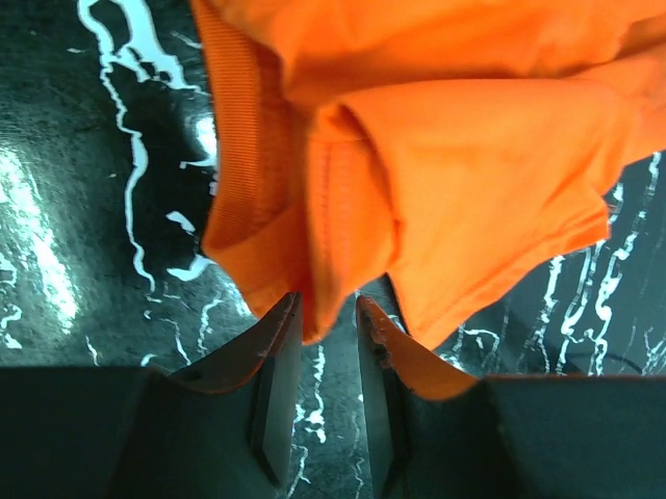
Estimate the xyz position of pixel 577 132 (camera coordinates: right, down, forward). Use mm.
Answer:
(120, -60, 198)

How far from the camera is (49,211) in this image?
13.6cm

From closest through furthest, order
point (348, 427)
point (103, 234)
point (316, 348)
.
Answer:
point (103, 234) → point (316, 348) → point (348, 427)

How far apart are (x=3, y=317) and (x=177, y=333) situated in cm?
6.0

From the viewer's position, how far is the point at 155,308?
0.164 meters

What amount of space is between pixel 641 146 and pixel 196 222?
265mm

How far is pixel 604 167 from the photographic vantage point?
227 mm

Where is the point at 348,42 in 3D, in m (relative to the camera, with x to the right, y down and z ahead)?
(0.005, -0.071, 0.135)

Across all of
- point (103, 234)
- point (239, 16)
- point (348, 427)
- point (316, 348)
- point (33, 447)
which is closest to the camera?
point (33, 447)

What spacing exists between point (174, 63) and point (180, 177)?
0.039 meters

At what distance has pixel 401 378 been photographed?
7.4cm

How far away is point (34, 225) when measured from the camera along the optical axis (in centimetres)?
13.5

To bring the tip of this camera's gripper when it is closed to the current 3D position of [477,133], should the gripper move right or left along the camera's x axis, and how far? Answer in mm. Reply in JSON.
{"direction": "right", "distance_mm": 57}

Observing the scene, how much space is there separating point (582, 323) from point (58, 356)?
35.5 cm

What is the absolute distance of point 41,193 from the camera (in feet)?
0.436

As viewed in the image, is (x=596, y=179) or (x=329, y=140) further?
(x=596, y=179)

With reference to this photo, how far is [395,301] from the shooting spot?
223 mm

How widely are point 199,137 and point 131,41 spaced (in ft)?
0.118

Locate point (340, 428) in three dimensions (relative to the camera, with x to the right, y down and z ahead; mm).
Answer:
(4, 106, 243)

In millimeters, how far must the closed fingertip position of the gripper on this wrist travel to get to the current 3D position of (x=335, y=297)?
5

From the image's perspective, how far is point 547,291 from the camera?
0.944ft

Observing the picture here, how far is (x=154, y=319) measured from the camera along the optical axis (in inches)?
6.53

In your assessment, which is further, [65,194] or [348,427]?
[348,427]

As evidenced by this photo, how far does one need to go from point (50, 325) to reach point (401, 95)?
15.1cm

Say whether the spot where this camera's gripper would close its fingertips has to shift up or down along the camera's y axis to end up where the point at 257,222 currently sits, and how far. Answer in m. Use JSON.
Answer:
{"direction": "up", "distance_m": 0.032}

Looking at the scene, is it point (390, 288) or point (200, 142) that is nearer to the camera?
point (200, 142)

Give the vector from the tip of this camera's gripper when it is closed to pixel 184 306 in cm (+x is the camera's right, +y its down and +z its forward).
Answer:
(-6.1, 0.3, 2.0)
